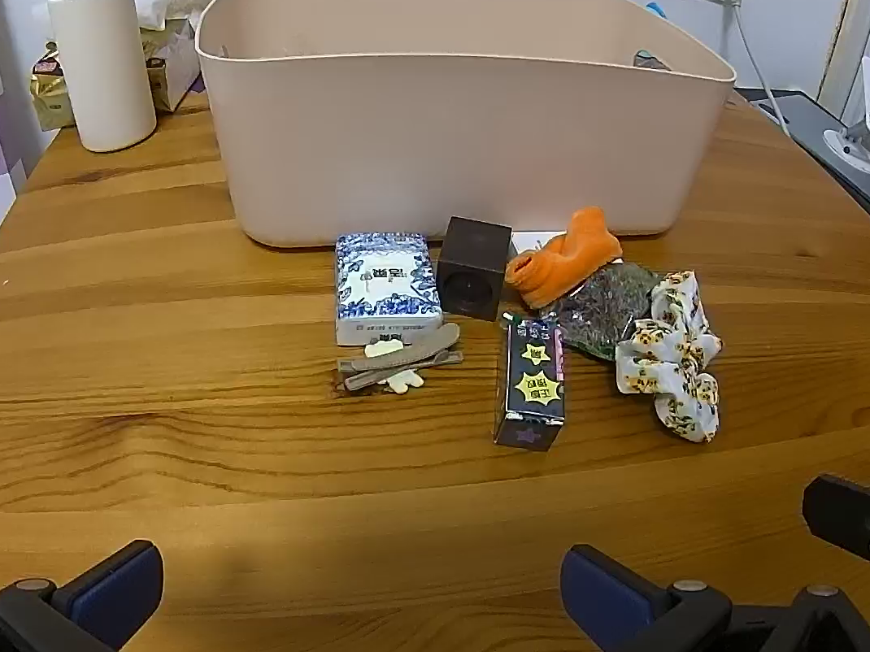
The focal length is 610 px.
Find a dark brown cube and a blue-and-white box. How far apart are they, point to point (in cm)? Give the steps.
Dark brown cube: at (473, 267), depth: about 27.3 cm
Blue-and-white box: at (383, 286), depth: about 27.6 cm
Gap in the image plane: about 4.3 cm
Depth gap = 27.6 - 27.3 = 0.3 cm
Total distance = sqrt(gap in the image plane^2 + depth gap^2) = sqrt(4.3^2 + 0.3^2) = 4.3 cm
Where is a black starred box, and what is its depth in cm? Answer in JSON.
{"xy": [535, 383], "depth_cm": 24.0}
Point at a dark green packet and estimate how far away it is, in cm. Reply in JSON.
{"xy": [603, 306], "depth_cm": 27.2}
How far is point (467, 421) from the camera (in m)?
0.26
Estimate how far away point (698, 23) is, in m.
0.62
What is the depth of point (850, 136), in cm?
56.8
